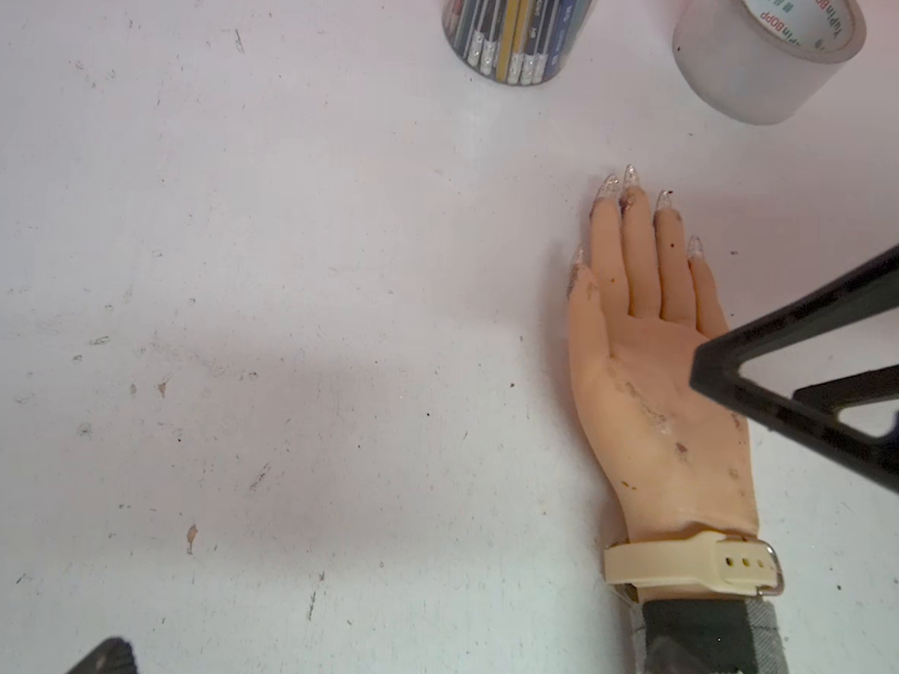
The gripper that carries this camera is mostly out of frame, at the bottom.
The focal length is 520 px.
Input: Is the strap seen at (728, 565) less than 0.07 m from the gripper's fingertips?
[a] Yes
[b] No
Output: [b] No
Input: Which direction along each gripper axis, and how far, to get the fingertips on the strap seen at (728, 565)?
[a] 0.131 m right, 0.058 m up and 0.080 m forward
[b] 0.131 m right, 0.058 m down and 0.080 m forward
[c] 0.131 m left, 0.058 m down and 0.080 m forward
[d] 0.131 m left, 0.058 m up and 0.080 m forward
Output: [b] 0.131 m right, 0.058 m down and 0.080 m forward
